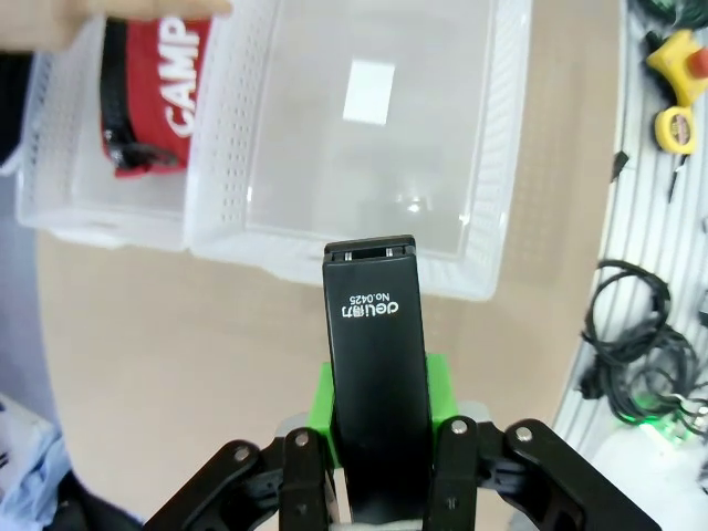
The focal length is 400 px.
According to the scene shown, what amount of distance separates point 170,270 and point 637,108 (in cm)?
58.0

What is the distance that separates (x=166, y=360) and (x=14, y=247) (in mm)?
1860

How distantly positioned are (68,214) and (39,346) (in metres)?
1.870

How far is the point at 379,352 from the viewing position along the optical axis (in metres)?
0.114

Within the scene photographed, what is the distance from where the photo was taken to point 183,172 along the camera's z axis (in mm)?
337

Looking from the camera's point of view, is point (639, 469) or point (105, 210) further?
point (639, 469)

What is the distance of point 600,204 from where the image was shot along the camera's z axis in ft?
0.994

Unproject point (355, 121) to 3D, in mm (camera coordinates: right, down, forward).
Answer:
(0, -123, 312)

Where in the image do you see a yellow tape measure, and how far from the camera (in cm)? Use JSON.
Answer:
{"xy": [676, 122], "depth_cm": 35.3}

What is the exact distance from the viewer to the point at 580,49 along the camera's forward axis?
0.277 metres

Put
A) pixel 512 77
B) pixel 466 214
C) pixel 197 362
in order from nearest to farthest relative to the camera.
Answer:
1. pixel 512 77
2. pixel 466 214
3. pixel 197 362

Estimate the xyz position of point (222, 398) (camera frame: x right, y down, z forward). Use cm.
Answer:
(-13.5, 12.9, 37.9)

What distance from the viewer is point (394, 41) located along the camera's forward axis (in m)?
0.295

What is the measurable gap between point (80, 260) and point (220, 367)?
7.90 inches

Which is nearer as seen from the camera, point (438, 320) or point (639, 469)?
point (438, 320)

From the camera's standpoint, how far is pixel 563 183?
11.96 inches

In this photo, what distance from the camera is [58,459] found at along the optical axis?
1.174 metres

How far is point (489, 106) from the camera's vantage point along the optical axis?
0.946ft

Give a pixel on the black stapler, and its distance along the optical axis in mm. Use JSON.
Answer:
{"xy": [374, 332], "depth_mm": 114}
